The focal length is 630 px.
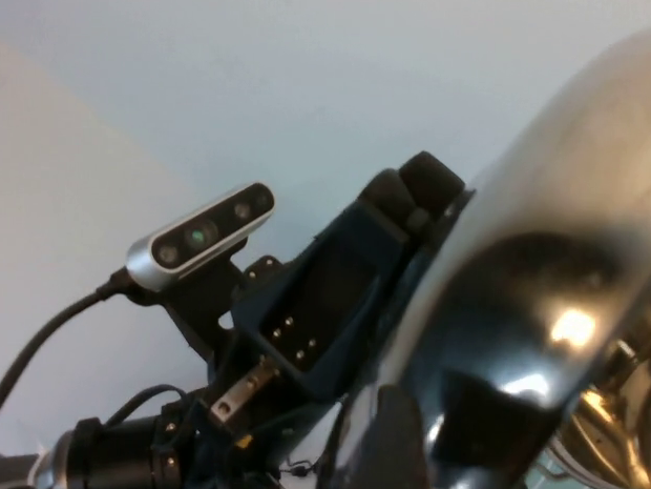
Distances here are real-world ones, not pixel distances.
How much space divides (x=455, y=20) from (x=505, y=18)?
0.156 ft

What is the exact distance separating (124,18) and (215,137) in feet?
0.49

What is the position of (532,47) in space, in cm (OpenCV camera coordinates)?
(20.2, -19.1, 63.2)

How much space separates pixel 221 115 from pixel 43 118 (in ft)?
0.66

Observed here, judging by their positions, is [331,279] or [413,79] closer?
[331,279]

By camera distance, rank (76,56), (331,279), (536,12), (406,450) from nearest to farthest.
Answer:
(406,450), (331,279), (536,12), (76,56)

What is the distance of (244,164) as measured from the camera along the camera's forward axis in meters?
0.72

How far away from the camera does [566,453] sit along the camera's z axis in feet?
1.36

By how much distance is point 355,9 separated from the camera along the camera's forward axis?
0.66m

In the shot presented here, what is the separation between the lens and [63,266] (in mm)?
768

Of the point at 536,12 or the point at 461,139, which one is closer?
the point at 536,12

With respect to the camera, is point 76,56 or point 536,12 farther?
point 76,56

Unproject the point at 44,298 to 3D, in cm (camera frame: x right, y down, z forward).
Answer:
(-34.2, 6.5, 77.9)

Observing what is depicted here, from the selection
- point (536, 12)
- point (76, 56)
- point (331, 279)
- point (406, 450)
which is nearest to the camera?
point (406, 450)

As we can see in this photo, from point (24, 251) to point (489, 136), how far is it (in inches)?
21.81

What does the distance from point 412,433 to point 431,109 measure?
63.2 centimetres

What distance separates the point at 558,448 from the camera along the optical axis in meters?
0.41

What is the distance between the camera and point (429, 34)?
2.138ft

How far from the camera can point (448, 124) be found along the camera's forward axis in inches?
27.46

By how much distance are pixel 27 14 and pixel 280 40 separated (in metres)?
0.27

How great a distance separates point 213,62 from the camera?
2.259 ft

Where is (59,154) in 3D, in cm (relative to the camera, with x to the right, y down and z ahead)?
(-30.3, -10.3, 73.2)

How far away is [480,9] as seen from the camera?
0.62 m
